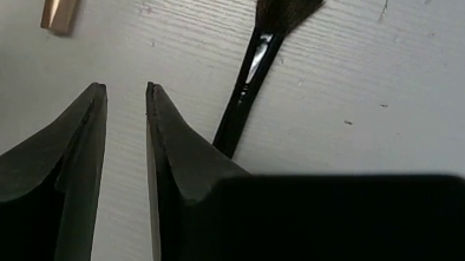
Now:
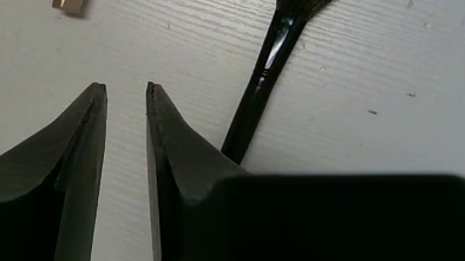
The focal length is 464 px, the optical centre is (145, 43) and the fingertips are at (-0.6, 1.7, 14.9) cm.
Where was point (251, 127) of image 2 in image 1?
[234, 140]
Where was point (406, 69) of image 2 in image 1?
[378, 81]
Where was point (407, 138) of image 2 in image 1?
[382, 147]
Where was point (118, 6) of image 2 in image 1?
[104, 25]
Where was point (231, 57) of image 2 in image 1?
[214, 72]
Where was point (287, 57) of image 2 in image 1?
[266, 71]
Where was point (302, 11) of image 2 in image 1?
[280, 28]
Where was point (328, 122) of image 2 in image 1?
[307, 133]
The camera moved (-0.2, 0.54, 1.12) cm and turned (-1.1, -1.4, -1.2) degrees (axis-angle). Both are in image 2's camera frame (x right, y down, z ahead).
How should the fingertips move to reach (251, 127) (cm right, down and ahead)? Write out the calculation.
In image 1: (234, 140)
Lens distortion: small
With the camera's turn undone = (234, 140) rotated by (1.1, 1.4, 1.2) degrees = (243, 133)
Shift in x = 243 - 251 = -8 px, too small to triangulate
Estimated depth: about 26.7 cm
Right of the camera = (x - centre x) * depth / focal length = (251 - 145) * 26.7 / 464 = 6.1 cm
Down from the camera = (y - centre y) * depth / focal length = (127 - 43) * 26.7 / 464 = 4.8 cm
Offset = (right, down, depth) - fingertips = (6.1, 4.8, 26.7) - (-0.6, 1.7, 14.9) = (6.7, 3.1, 11.8) cm
Between the fingers? no
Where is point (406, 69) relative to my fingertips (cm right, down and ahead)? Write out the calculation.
In image 1: (378, 81)
Lens distortion: small
With the camera's turn undone = (378, 81) rotated by (1.1, 1.4, 1.2) degrees = (391, 78)
Shift in x = 391 - 406 = -15 px
Pixels from centre = 391 - 145 = 246 px
Depth = (focal length * move right - pixels from centre * move ahead) / shift = (464 * (-0.2) - 246 * 1.12) / (-15) = (-92.8 - 275.52) / (-15) = -368.32 / (-15) = 24.6 cm
Right of the camera: about 14.0 cm
Down from the camera: about 1.4 cm
Offset = (right, down, depth) - fingertips = (14.0, 1.4, 24.6) - (-0.6, 1.7, 14.9) = (14.6, -0.3, 9.7) cm
Between the fingers? no
